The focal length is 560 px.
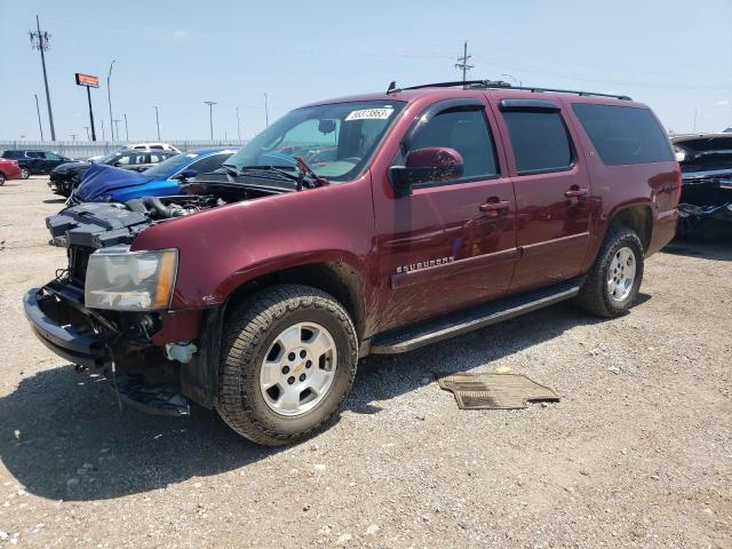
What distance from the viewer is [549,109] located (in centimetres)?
459

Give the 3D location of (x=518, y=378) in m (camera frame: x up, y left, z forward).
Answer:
(-0.75, -1.11, 4.07)

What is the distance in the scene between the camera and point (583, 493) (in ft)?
8.96

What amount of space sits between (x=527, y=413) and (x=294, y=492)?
1.60m

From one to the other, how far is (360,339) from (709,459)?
204cm

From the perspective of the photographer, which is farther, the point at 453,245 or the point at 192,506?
the point at 453,245

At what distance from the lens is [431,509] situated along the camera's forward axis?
8.55ft

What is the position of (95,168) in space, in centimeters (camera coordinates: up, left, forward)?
(135, 345, 712)

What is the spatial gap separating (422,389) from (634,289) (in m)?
2.87

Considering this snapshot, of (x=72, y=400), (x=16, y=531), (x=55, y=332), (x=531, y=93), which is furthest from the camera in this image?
(x=531, y=93)

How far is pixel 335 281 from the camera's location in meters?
3.31

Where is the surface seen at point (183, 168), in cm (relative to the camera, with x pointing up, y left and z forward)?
(187, 323, 990)

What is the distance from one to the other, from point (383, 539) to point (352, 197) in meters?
1.79

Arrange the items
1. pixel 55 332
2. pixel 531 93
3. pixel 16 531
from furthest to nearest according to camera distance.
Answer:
1. pixel 531 93
2. pixel 55 332
3. pixel 16 531

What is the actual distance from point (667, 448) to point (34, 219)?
1332cm

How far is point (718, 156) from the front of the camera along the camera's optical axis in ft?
29.7

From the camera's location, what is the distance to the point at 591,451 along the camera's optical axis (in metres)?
3.10

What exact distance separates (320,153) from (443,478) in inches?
83.3

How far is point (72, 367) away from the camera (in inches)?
163

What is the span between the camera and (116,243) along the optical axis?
2.91 meters

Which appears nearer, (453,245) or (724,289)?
(453,245)

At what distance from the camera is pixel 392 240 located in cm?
337

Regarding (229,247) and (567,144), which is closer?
(229,247)
